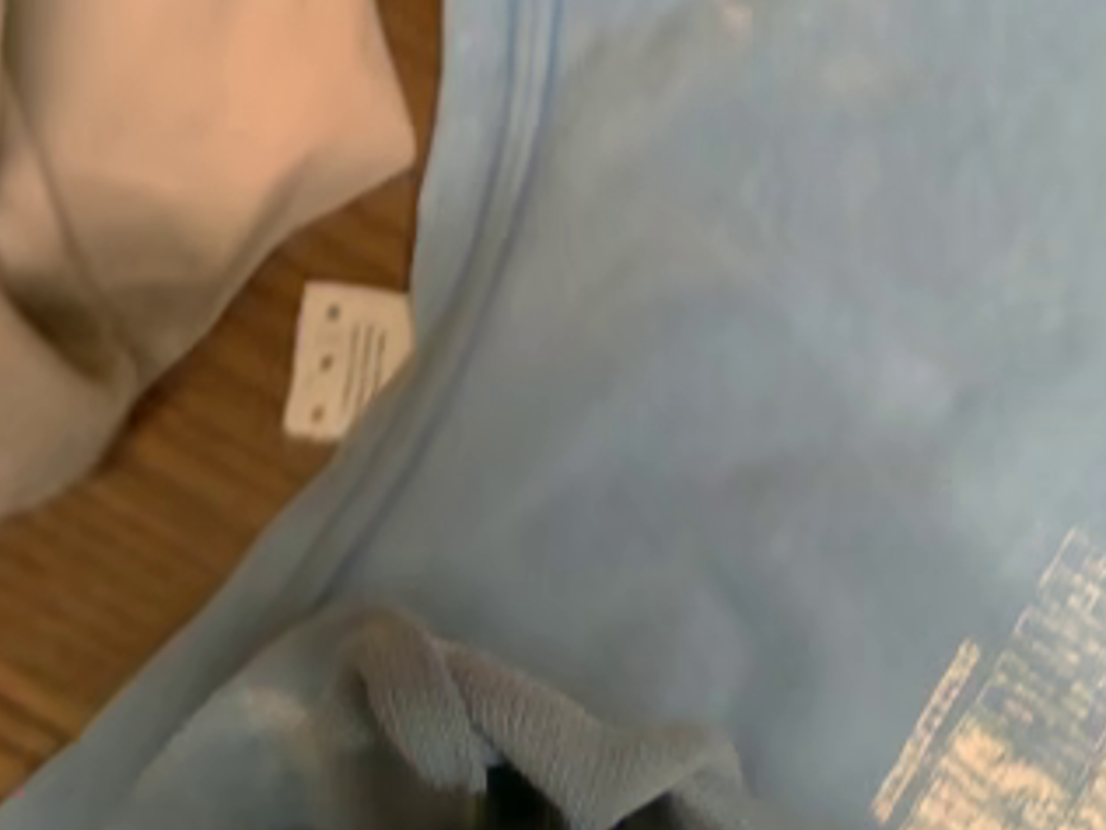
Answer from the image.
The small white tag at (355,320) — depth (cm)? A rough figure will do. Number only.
20
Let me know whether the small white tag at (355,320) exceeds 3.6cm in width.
no
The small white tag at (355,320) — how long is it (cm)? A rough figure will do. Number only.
3
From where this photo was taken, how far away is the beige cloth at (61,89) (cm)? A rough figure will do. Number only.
16
